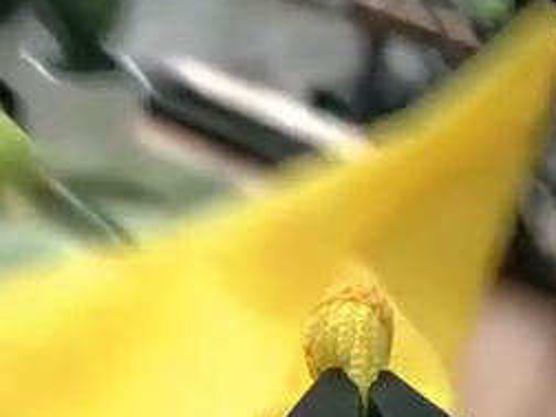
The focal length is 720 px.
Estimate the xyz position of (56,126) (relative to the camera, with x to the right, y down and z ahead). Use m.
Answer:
(-0.188, -0.068, 0.624)

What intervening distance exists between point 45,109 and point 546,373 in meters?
0.460

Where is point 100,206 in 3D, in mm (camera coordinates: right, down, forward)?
(-129, -1, 528)

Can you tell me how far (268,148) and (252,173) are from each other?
0.133 feet

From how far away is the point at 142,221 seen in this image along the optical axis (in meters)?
0.520

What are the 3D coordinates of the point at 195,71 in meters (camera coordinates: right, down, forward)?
(-0.100, -0.165, 0.901)

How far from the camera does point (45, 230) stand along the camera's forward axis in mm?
400

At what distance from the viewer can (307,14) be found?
4764 millimetres

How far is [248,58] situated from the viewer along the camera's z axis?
375.7 cm

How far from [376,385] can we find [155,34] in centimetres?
385.8

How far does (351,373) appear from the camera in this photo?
10.1 centimetres

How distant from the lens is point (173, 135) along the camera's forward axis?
2.472 feet

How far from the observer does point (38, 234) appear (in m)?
0.395

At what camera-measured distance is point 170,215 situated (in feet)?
1.791

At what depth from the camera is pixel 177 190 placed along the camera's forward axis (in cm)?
57.3
